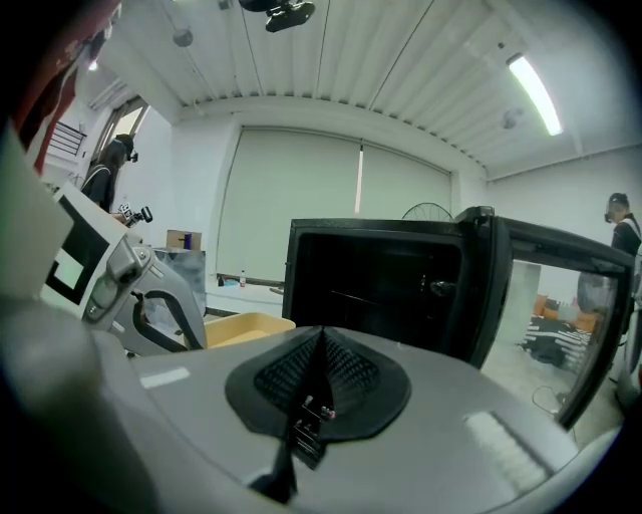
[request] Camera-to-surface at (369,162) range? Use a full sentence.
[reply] The distance from the camera to the surface at (369,162) is 6.3 ft.
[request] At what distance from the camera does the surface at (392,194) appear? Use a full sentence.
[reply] The range from the camera to the surface at (392,194) is 6.5 ft.
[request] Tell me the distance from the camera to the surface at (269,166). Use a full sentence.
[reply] In this image, the depth of the surface at (269,166) is roughly 5.8 ft.
